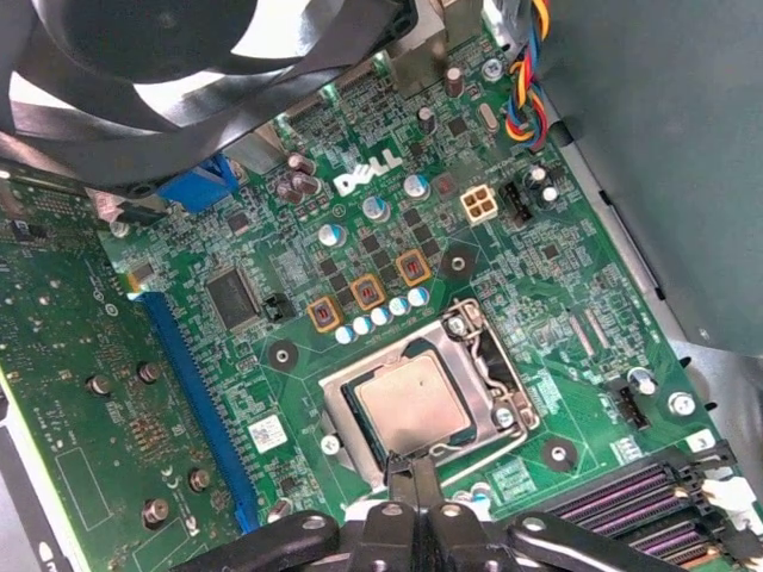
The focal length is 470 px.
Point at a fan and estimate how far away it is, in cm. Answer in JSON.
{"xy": [86, 50], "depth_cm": 8.2}
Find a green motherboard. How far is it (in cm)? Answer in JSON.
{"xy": [541, 268], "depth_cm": 16.7}
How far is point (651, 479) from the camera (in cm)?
15.4
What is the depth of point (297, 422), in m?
0.182
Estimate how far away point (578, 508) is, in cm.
15.9
